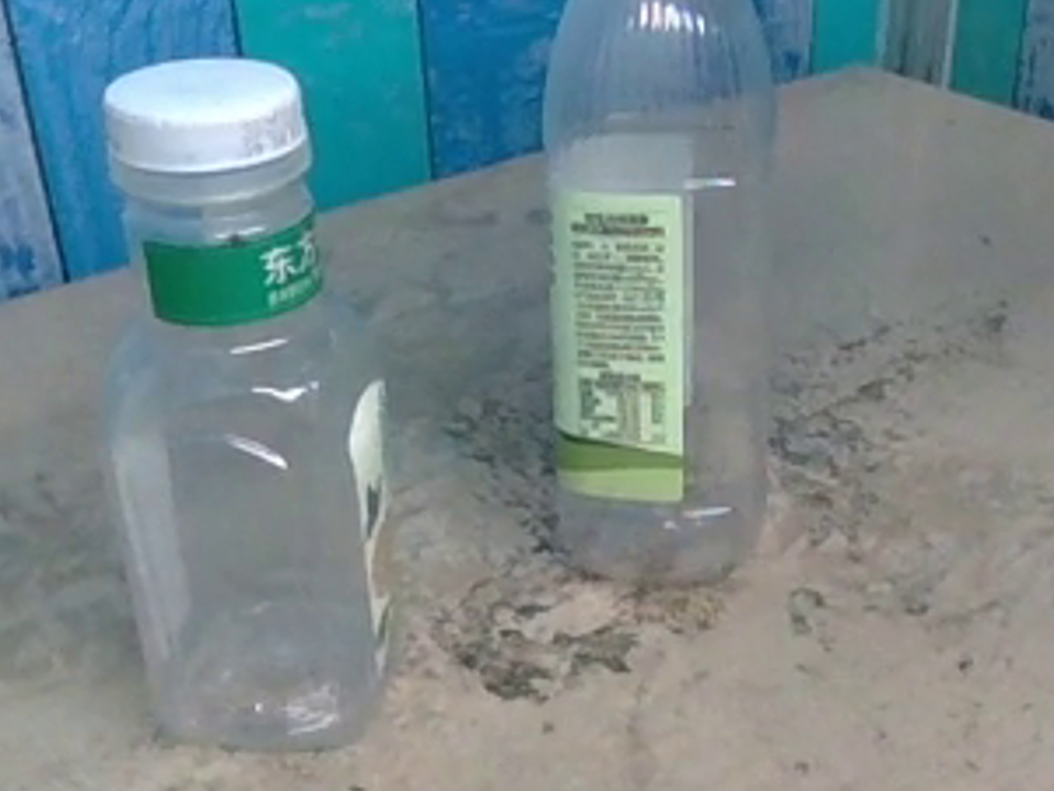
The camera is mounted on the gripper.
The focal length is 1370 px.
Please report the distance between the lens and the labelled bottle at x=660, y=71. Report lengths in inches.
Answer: 13
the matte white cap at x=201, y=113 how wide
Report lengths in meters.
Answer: 0.04
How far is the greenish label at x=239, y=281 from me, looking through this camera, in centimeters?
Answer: 28
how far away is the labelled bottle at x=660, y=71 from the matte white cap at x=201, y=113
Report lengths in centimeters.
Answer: 11
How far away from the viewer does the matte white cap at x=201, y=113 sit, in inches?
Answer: 11
